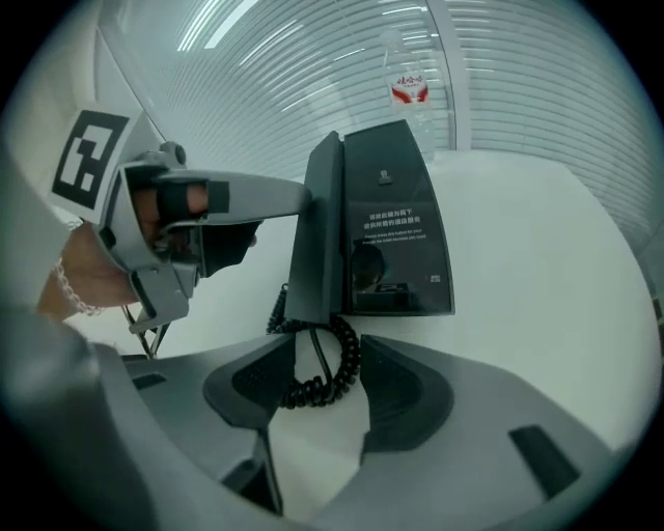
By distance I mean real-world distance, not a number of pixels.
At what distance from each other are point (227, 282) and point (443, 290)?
1.297 feet

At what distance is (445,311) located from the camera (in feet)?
0.269

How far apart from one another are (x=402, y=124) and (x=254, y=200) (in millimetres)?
165

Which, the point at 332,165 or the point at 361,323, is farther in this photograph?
the point at 361,323

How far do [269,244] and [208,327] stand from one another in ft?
0.790

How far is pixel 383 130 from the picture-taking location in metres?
0.134

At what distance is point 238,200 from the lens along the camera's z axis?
84 millimetres

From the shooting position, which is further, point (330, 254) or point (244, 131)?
point (244, 131)

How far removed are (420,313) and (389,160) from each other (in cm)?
13.0

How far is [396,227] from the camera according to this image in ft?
0.353

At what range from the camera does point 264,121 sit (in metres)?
0.358

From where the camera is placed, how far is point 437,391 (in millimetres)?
38

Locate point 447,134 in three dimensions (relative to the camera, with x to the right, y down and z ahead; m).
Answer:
(0.246, -0.273, 0.233)

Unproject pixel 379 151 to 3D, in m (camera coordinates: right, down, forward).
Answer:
(0.045, -0.106, 0.130)

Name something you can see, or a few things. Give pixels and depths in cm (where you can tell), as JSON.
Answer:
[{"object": "coiled cord", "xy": [326, 368]}, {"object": "clear water bottle", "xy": [406, 78]}, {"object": "black handset", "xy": [317, 228], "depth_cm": 11.8}]

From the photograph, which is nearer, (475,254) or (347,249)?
(347,249)

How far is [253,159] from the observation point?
0.489 metres

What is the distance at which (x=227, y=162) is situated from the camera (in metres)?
0.519
